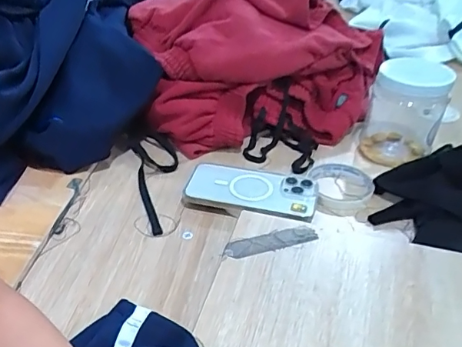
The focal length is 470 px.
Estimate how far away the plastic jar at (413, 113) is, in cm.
65.8
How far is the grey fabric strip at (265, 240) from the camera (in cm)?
49.3
